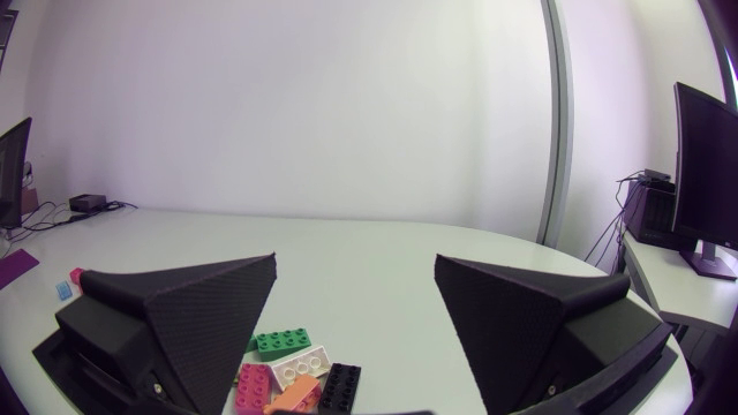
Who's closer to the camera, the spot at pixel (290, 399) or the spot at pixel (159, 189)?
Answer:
the spot at pixel (290, 399)
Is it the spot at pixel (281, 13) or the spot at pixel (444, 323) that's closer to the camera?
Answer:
the spot at pixel (444, 323)
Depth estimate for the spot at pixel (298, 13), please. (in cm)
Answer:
67.2 cm
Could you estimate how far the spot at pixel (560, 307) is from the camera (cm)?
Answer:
4.1 cm
